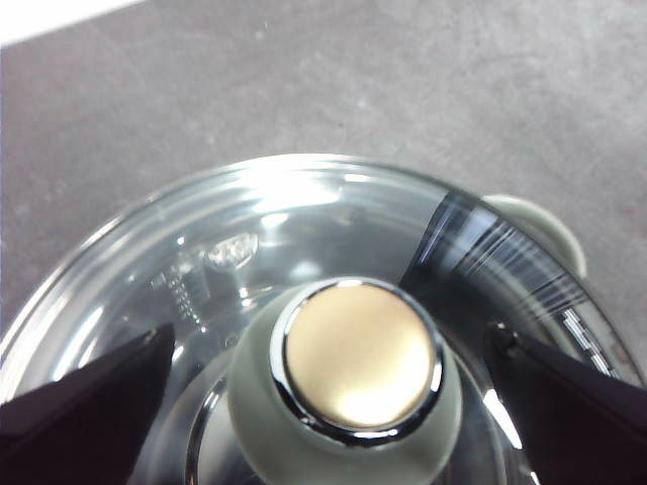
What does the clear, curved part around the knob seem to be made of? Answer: It seems to be made of glass.
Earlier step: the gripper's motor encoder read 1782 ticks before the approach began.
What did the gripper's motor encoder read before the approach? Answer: 1782 ticks
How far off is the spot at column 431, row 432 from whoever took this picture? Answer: 5.1 inches, roughly.
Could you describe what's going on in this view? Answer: A shiny, round, see-through lid with a rounded grey-green knob fills the lower part of the view, with bright light reflecting off its surface. Dark, blurry gripper fingers reach in from both sides, on either side of the knob. Behind it is a plain greyish-brown surface.
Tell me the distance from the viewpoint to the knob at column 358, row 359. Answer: Somewhere near 4.8 inches.
